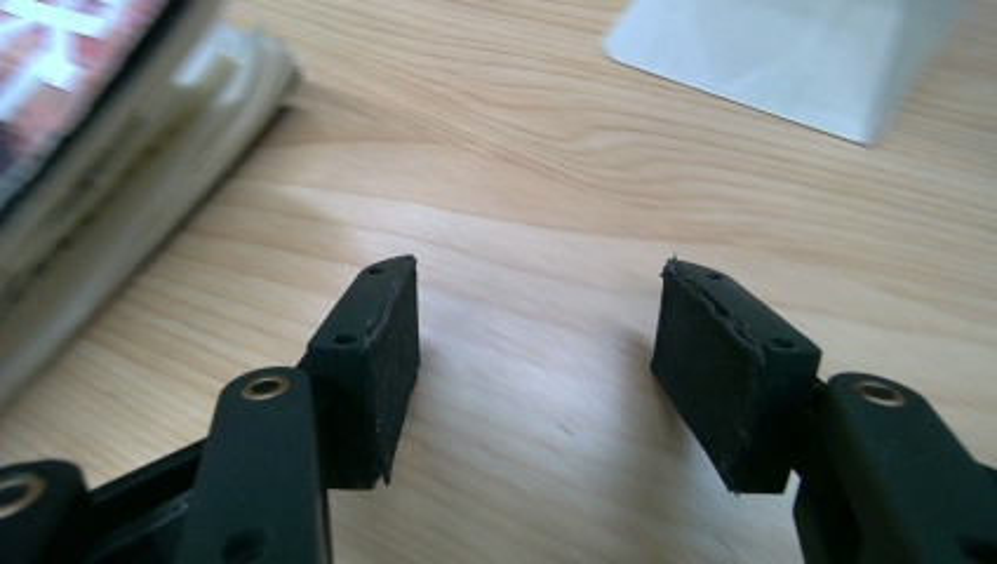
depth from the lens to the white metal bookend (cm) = 15.9
